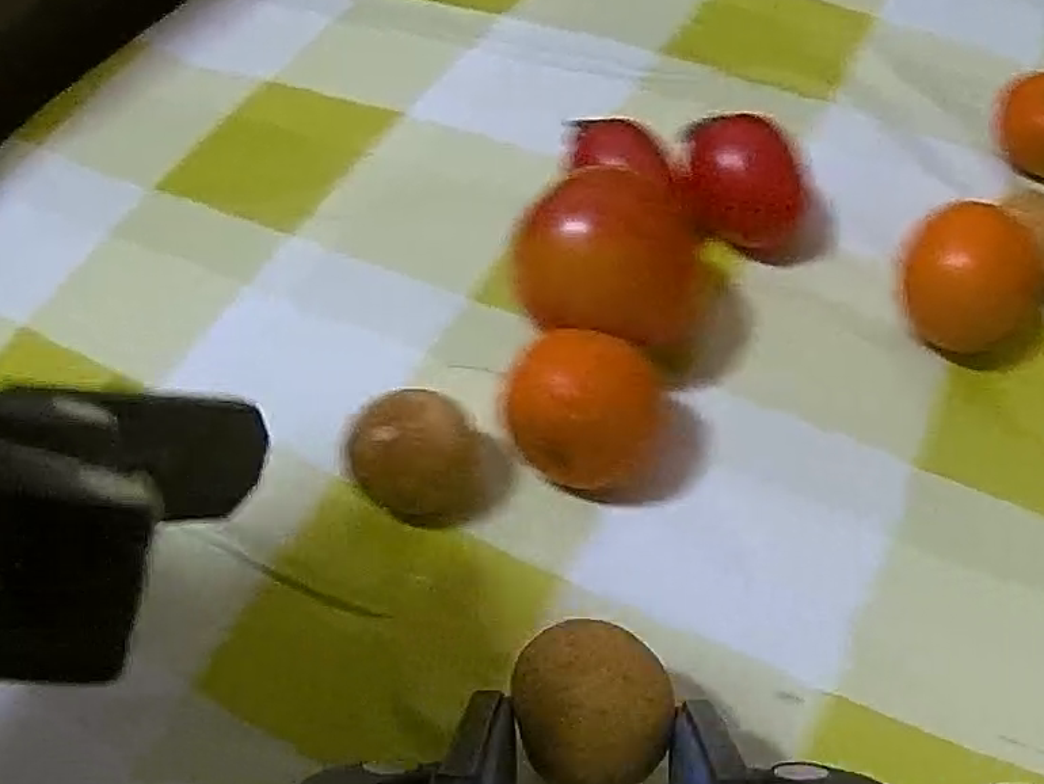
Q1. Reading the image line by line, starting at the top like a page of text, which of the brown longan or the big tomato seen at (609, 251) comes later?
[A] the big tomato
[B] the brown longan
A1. B

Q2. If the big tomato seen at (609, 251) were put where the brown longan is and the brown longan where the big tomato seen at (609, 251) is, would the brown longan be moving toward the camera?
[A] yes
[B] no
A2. B

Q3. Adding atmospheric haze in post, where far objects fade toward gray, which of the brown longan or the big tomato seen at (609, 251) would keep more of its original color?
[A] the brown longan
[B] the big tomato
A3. A

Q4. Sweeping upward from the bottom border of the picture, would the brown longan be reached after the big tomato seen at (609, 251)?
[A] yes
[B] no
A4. B

